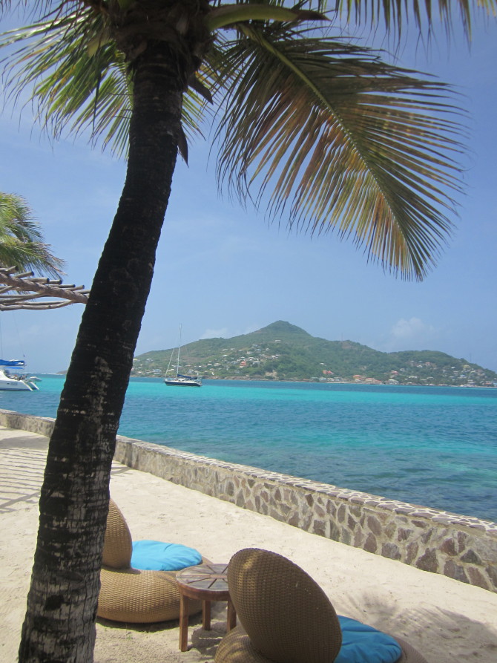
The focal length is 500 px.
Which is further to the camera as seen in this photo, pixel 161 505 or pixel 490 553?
pixel 161 505

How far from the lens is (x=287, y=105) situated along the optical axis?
2.94 meters

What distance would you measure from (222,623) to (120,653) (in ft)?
2.74

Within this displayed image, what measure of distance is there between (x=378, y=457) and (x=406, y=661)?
20.1 meters

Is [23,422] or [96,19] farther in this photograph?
[23,422]

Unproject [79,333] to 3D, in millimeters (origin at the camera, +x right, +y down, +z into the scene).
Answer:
(-615, 8, 1832)

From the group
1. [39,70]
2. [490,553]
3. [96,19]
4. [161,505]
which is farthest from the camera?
[161,505]

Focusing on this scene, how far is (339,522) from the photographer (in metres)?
5.82

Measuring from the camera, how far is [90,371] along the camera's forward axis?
178 cm

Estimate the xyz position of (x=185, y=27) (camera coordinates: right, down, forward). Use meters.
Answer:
(-0.27, -1.32, 2.18)

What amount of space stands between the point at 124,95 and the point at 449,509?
11881 mm

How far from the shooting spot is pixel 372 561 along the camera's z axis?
5234 millimetres

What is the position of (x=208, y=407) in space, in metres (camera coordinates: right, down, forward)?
(-4.23, 8.14, 53.56)

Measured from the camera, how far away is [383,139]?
113 inches

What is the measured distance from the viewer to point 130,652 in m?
3.22

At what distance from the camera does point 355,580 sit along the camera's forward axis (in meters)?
4.72

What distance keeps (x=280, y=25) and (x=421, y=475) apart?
17330 millimetres

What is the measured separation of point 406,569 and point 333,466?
536 inches

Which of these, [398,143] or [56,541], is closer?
[56,541]

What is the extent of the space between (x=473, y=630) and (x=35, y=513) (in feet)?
17.3

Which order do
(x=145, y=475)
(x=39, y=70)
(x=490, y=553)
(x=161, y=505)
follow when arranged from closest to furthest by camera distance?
(x=39, y=70), (x=490, y=553), (x=161, y=505), (x=145, y=475)

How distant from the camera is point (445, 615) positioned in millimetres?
4023

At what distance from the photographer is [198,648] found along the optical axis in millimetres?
3328
